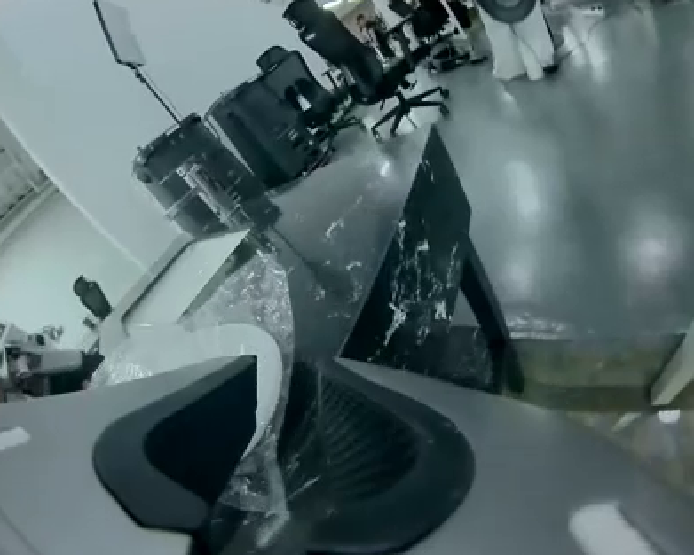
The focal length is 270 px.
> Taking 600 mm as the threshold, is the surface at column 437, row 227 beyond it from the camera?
no
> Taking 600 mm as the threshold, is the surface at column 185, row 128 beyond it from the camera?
yes
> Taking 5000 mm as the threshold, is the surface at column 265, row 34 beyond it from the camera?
no
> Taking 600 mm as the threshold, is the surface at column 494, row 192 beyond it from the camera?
yes
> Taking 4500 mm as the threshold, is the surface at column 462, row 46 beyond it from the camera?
no
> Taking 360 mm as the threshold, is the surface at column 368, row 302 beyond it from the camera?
no
